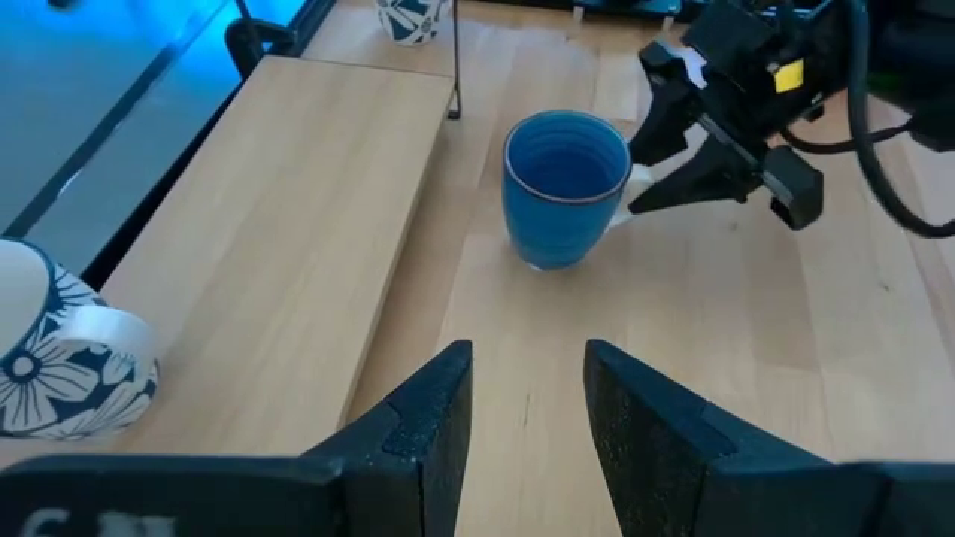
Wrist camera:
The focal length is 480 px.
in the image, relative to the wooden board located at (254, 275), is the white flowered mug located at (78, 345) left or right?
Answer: left
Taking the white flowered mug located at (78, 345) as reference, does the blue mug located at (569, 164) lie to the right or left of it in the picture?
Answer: right
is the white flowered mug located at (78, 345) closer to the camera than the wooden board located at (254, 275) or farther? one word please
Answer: closer
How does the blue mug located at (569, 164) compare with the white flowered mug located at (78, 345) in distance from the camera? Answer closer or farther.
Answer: farther
